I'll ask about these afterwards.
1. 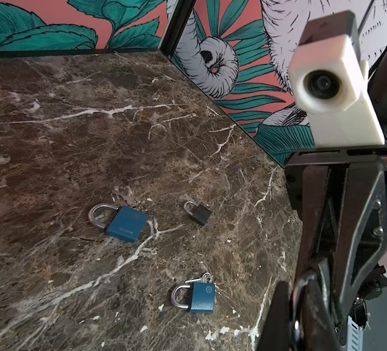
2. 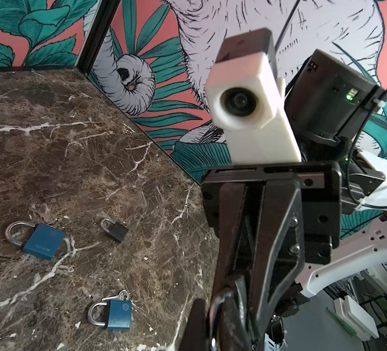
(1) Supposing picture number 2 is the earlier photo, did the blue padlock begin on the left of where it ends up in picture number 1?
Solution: Yes.
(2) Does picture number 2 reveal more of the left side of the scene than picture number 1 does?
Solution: No.
